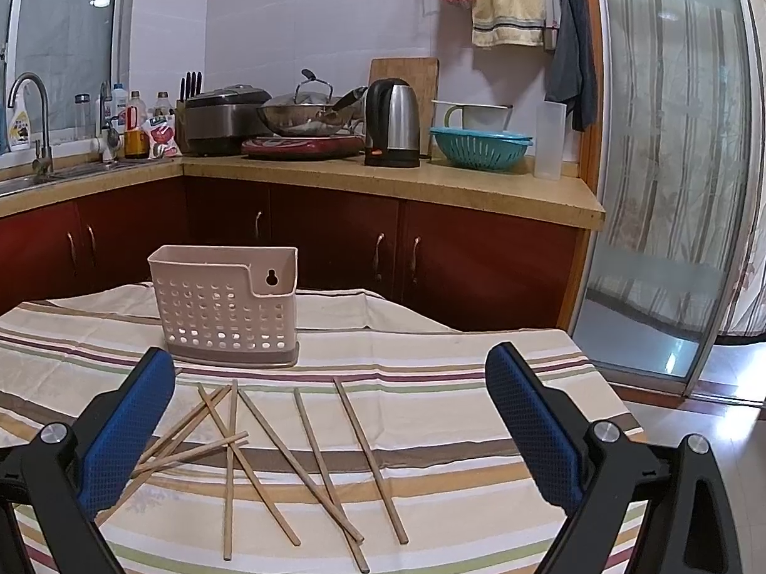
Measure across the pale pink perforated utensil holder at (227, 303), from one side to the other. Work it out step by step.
Physical size ≈ 15.6 cm
Opposite edges: (222, 364), (224, 246)
Apparent size = √((224 - 222)² + (364 - 246)²) = 118 px
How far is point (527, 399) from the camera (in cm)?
8.3
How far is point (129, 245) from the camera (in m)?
1.023
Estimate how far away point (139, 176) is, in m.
1.012
